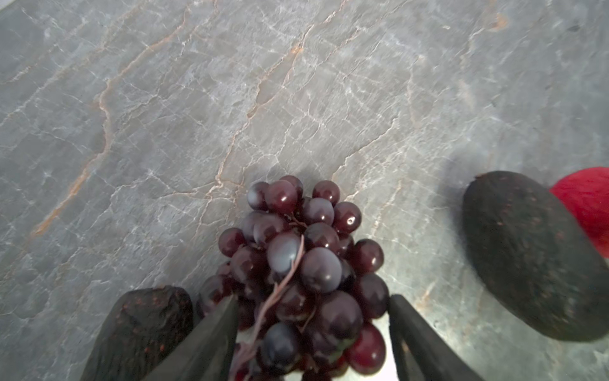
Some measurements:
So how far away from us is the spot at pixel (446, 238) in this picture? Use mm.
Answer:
153 mm.
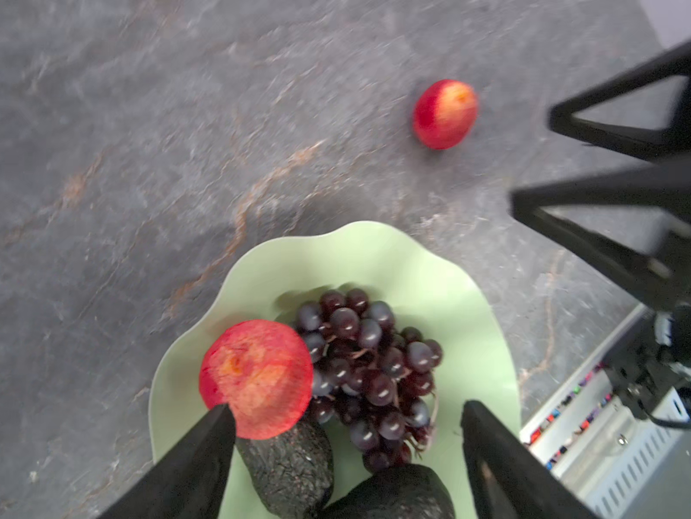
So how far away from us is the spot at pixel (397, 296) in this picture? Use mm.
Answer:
221 mm.
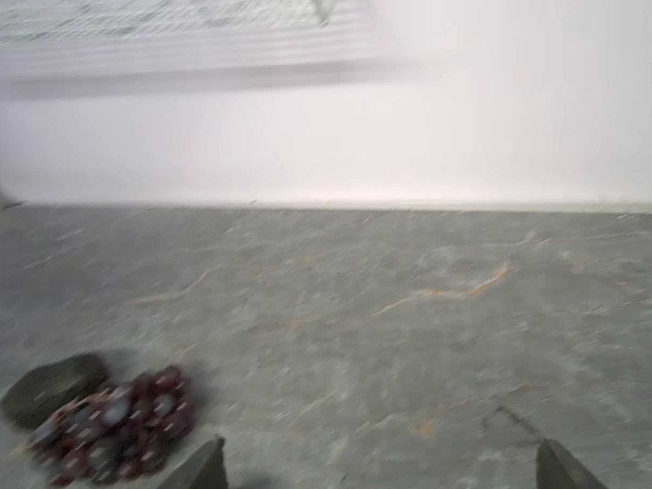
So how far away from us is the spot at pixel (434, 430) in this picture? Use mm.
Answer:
301 mm.
